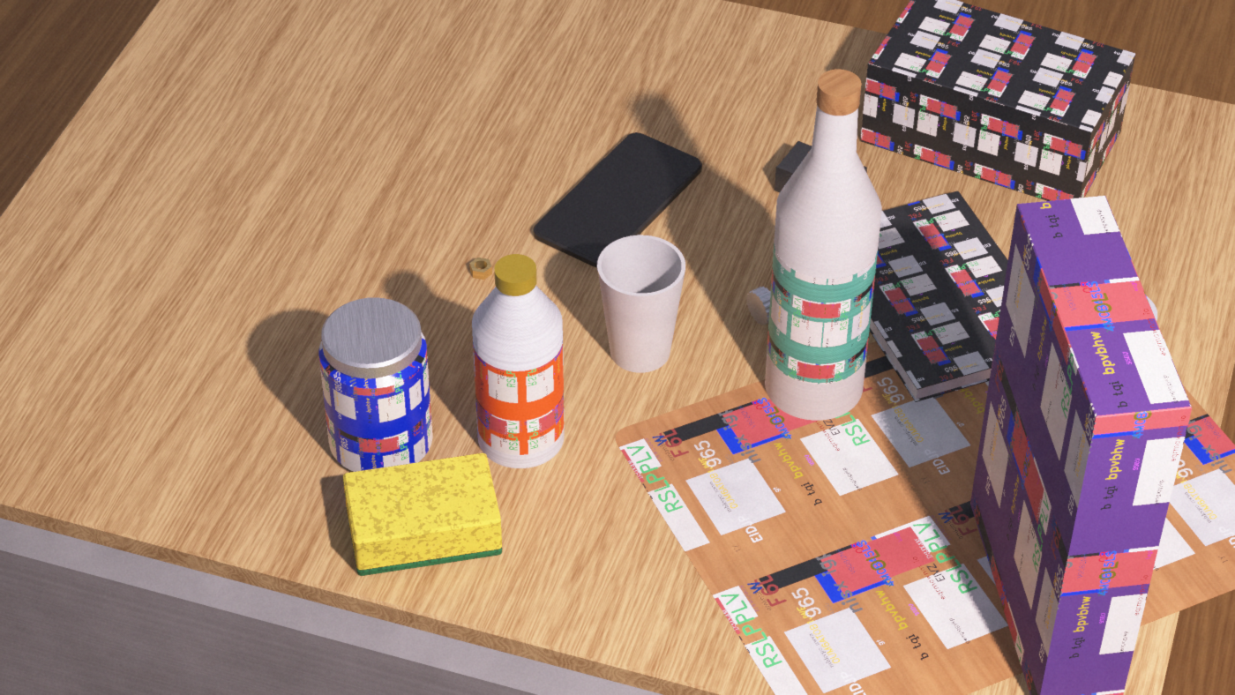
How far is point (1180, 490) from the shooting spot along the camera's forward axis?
6.258ft

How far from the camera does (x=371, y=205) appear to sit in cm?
212.5

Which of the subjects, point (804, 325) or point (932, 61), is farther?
point (932, 61)

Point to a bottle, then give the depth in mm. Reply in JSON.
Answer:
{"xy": [824, 265], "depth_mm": 1840}

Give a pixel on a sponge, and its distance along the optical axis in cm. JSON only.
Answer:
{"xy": [422, 514], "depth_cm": 183.7}

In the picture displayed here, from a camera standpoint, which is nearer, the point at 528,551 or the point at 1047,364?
the point at 1047,364

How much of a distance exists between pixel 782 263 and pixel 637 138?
0.348m

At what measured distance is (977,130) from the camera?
2.116m

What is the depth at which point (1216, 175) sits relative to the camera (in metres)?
2.155

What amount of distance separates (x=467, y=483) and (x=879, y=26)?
1864mm

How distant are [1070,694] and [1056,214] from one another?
0.334m

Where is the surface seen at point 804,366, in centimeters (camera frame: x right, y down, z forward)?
(14.0, 1.4, 191.7)

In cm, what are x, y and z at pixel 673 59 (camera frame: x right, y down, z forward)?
(4.9, -25.4, 226.1)

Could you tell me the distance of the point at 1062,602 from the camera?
5.498ft

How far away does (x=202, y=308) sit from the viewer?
6.691ft

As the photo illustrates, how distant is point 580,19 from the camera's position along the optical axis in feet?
7.545

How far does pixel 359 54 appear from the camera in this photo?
7.429ft

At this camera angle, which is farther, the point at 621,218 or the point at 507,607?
the point at 621,218

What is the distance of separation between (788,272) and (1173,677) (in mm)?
1117
